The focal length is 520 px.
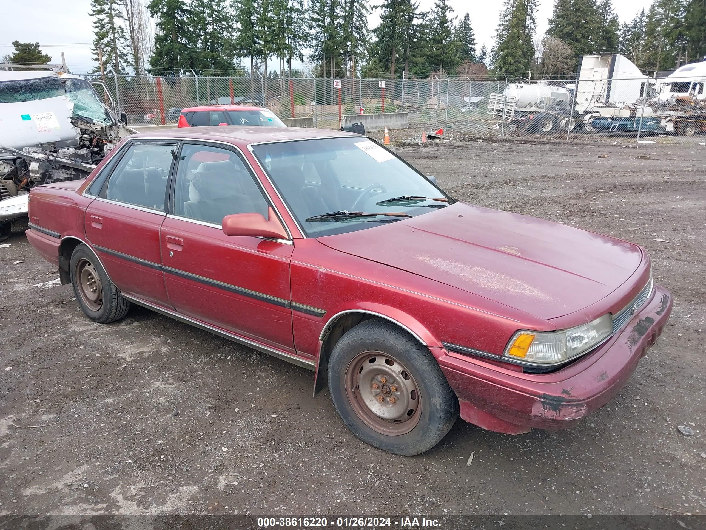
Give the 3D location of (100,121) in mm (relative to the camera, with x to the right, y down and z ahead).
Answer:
(-4437, -2520, 9125)

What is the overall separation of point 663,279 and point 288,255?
4.15 metres

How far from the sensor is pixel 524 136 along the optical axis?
22.8m

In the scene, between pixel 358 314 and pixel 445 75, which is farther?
pixel 445 75

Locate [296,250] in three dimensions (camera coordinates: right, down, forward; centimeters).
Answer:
(-32, -8, 293)

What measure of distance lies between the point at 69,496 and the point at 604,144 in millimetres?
20892

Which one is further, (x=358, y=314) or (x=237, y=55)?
(x=237, y=55)

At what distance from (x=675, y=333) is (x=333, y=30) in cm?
5692

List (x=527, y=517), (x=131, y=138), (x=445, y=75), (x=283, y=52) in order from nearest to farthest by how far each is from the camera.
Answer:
(x=527, y=517), (x=131, y=138), (x=283, y=52), (x=445, y=75)

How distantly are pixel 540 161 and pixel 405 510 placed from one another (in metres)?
13.9

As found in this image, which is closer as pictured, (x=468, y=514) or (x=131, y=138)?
(x=468, y=514)

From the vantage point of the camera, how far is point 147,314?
15.7ft

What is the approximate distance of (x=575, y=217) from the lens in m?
7.90

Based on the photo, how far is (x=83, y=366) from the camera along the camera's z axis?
3.86 m

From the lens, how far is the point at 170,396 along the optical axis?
3.44m

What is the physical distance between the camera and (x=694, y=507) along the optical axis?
93.8 inches

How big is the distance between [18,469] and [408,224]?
2536mm

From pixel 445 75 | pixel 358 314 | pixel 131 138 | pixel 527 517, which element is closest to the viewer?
pixel 527 517

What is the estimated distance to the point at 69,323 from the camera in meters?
4.64

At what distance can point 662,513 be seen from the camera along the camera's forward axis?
7.75 ft

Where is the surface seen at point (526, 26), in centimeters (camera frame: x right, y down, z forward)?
(2359, -3243, 7069)

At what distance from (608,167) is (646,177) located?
1.73 metres

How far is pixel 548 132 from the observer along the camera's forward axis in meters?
23.8
